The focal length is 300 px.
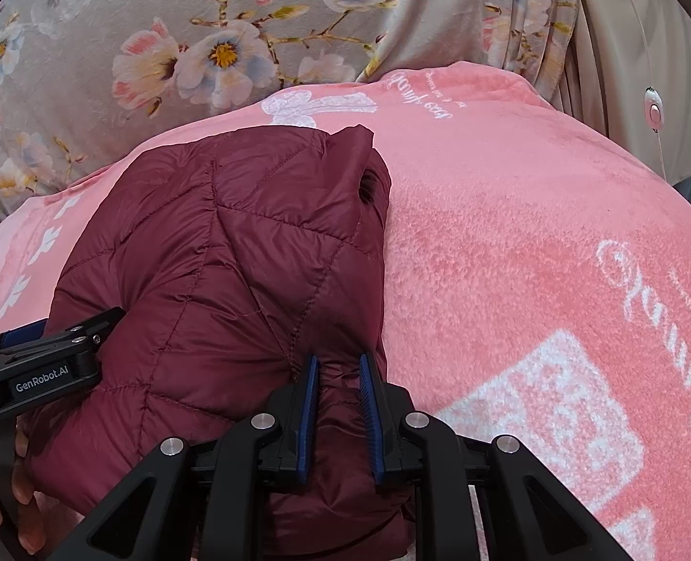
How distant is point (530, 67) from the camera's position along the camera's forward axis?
473 millimetres

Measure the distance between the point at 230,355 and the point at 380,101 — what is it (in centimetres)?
55.0

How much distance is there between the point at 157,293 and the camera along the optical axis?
0.117 m

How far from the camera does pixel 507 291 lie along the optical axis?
0.147m

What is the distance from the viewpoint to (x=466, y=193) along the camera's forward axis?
0.226m

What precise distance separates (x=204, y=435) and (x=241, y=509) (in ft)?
0.177

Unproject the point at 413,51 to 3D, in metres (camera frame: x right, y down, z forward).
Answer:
(0.150, -0.499, 0.499)

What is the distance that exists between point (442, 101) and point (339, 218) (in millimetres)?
496

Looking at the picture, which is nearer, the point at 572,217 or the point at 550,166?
the point at 572,217

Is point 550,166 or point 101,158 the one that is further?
point 101,158

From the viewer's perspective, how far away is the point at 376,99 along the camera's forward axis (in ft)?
1.669

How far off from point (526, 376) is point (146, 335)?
167 mm

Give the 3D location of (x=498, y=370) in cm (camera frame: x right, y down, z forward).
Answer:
(6.9, 4.0, 11.8)

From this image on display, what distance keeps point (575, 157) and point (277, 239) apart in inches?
14.87

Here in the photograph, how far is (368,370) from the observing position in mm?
103

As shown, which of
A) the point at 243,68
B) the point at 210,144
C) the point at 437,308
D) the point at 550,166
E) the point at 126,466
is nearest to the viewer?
the point at 126,466

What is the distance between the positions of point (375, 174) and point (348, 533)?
0.173 m

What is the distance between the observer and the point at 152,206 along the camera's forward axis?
0.149 m

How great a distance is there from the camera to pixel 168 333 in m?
0.104

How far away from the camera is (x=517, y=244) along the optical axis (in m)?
0.172

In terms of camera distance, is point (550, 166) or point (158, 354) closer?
point (158, 354)

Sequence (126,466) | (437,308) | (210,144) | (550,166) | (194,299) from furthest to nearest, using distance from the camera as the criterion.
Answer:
(550,166) > (210,144) > (437,308) > (194,299) > (126,466)

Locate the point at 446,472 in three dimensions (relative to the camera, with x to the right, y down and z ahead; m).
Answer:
(0.023, 0.043, 0.055)
